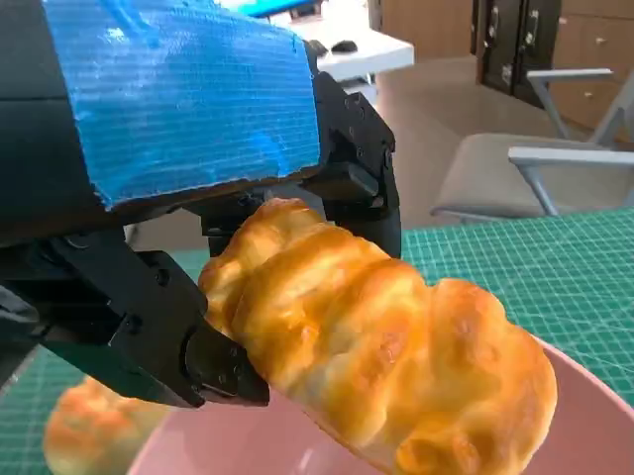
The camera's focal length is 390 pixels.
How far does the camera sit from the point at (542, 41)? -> 91.8 in
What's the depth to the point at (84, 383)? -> 10.1 in
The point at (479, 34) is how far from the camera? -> 116.1 in
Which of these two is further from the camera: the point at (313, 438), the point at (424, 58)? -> the point at (424, 58)
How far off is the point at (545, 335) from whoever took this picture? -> 11.3 in
